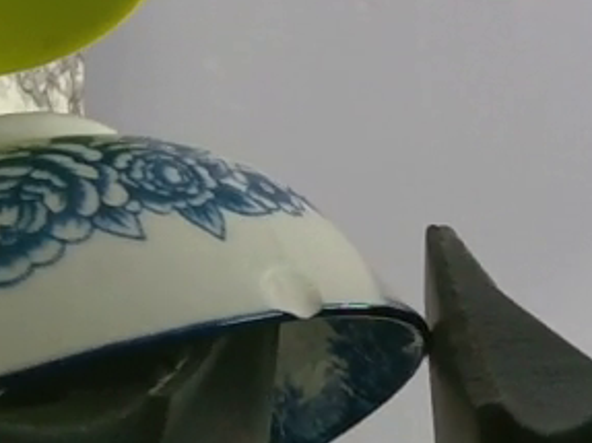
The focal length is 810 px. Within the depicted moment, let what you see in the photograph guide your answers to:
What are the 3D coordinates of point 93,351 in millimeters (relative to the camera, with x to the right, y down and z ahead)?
(-20, 13, 85)

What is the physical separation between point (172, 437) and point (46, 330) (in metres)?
0.016

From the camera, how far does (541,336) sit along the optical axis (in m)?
0.089

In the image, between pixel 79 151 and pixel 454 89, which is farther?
pixel 454 89

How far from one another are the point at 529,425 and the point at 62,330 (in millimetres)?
49

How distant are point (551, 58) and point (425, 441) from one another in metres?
0.305

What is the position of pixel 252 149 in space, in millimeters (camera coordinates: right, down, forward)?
(-31, -54, 602)

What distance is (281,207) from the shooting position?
111 mm

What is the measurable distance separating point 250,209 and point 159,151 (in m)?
0.015

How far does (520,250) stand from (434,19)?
18.6 cm

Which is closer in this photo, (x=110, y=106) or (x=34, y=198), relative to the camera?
(x=34, y=198)

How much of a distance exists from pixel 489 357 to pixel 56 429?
0.145ft

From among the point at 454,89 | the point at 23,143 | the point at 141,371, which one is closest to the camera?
the point at 141,371

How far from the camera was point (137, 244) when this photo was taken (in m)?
0.092

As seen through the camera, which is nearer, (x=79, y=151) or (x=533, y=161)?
(x=79, y=151)

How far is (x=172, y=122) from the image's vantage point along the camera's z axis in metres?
0.600

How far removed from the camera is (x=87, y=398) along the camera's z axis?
0.248 ft

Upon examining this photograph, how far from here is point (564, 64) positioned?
0.585m

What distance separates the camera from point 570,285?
60.6cm

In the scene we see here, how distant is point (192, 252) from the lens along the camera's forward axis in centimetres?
9.4

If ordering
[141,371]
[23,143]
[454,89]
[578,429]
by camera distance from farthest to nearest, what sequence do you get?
[454,89]
[23,143]
[141,371]
[578,429]

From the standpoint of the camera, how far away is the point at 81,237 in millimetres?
91

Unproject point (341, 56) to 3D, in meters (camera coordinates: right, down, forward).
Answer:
(0.034, -0.122, 0.591)
